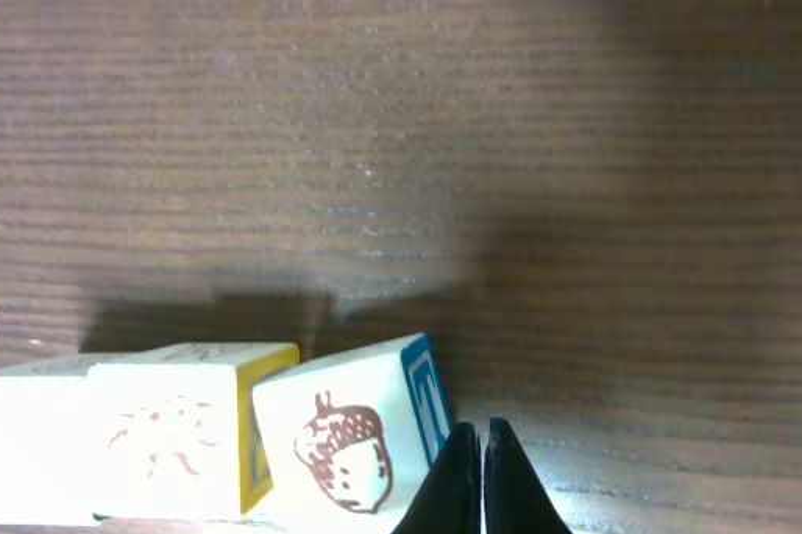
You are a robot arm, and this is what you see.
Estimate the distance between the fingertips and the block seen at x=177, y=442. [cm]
5.6 cm
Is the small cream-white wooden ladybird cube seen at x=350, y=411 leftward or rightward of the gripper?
Left
